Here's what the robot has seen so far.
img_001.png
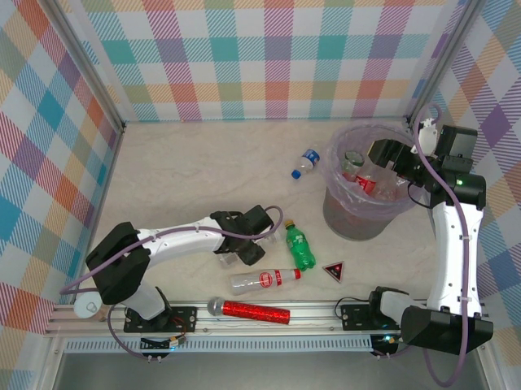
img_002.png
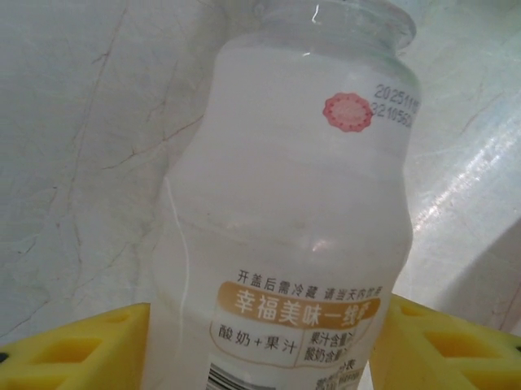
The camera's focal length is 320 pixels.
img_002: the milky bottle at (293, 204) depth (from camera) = 66 mm
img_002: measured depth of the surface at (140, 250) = 137 mm
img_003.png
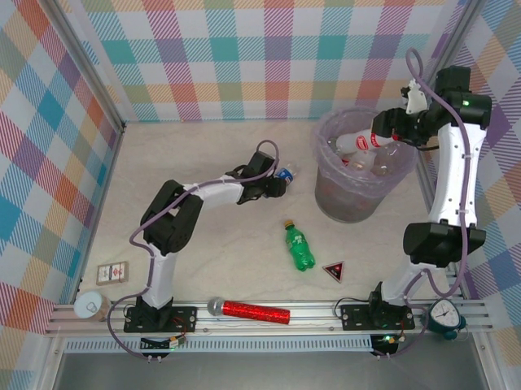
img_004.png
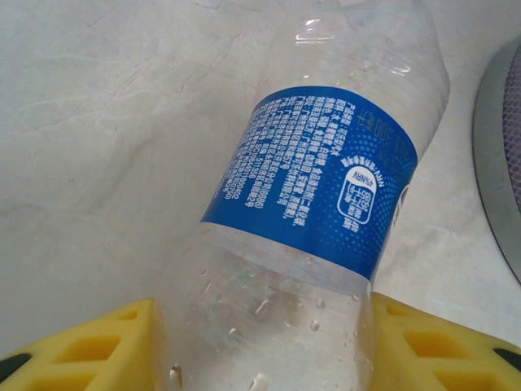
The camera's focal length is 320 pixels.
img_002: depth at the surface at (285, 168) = 68 mm
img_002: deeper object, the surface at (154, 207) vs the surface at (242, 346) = the surface at (154, 207)
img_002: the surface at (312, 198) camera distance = 66 mm
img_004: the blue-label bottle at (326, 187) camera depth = 69 mm
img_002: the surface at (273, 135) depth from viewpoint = 70 mm
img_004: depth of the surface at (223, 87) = 139 mm
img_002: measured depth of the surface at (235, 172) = 69 mm
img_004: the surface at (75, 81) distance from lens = 123 mm
